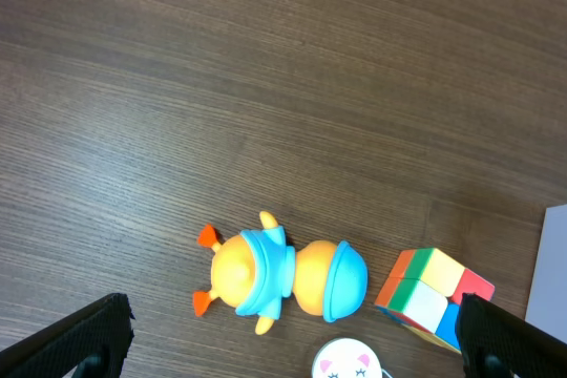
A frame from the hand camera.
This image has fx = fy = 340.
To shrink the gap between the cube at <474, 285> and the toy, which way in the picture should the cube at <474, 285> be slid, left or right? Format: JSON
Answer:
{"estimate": "left"}
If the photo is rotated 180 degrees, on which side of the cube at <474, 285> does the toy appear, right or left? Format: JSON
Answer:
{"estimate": "right"}
